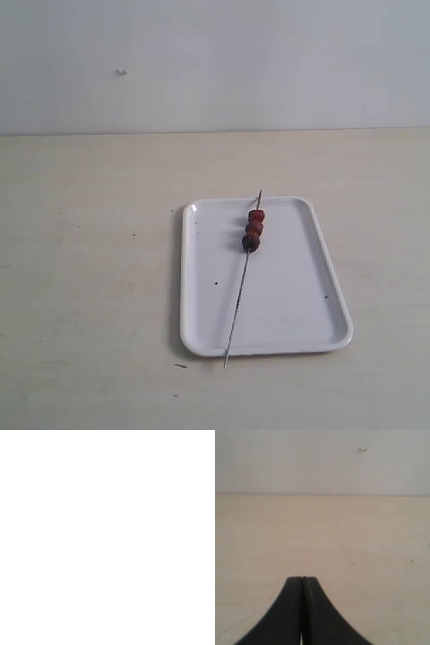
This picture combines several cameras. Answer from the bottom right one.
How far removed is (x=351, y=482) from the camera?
0.702 meters

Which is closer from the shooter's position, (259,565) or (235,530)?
(259,565)

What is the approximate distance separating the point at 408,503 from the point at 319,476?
0.236m

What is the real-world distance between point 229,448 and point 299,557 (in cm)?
35.3

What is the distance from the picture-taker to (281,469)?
0.663m

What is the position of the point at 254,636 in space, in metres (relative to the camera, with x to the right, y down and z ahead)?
(-0.018, 0.027, 0.070)

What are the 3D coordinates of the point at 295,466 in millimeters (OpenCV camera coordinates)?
(-71, -184, 661)

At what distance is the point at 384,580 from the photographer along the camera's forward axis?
1.401 ft

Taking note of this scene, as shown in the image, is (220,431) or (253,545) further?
(220,431)

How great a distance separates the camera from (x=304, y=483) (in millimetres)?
693

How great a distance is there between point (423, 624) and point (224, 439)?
565 mm

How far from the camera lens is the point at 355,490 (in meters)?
0.718

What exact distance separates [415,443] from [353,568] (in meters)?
0.389

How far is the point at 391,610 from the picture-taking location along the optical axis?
377 millimetres

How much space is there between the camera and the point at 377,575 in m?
0.437

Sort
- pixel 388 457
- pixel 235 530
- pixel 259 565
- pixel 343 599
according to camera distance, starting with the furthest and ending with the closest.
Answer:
pixel 388 457, pixel 235 530, pixel 259 565, pixel 343 599

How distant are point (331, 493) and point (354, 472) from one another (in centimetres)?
8.3

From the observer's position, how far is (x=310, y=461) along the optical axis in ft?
2.157

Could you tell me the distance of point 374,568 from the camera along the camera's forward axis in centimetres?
45.2

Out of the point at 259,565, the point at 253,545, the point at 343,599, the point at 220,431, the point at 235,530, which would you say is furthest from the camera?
the point at 220,431

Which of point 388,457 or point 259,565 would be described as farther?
point 388,457

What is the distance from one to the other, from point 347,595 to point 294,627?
12.89 inches

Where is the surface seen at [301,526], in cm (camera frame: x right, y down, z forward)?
(-4.4, -2.3, 55.8)
